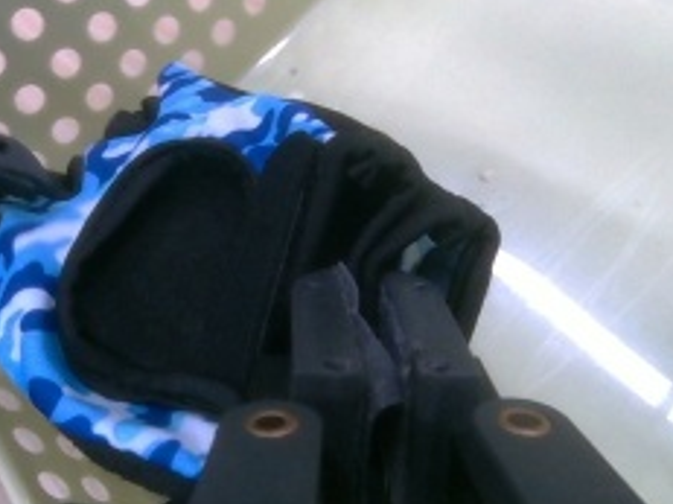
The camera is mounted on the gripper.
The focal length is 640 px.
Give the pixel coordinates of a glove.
(164, 278)
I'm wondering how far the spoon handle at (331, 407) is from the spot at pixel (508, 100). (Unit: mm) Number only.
no spoon handle visible
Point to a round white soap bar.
not in this picture
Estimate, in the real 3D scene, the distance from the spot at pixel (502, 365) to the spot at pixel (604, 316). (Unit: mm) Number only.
28
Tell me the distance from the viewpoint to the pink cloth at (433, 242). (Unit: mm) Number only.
no pink cloth in view
